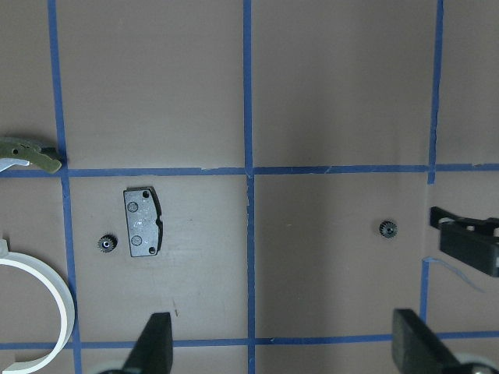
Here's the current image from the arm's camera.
1. How distant is the small dark toothed bearing gear located at <107, 241> from the gripper fingertips? In centimetres, please. Leave out the unit.
37.1
